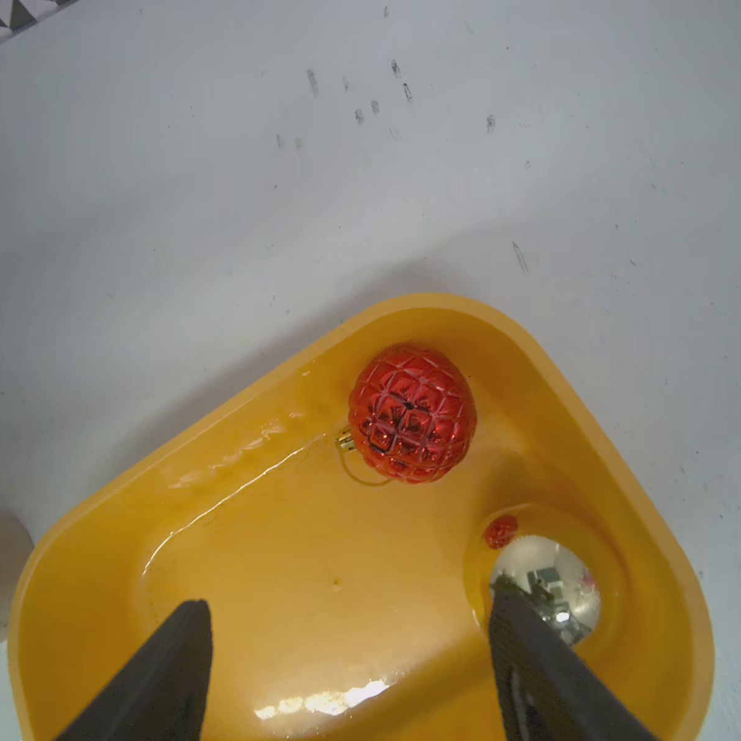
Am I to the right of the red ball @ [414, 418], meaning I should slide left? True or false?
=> False
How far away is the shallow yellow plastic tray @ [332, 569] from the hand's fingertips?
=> 11.8 cm
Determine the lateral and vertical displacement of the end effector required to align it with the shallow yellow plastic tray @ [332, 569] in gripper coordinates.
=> 0.5 cm to the right / 8.3 cm down
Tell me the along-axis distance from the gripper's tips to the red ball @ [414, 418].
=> 8.1 cm
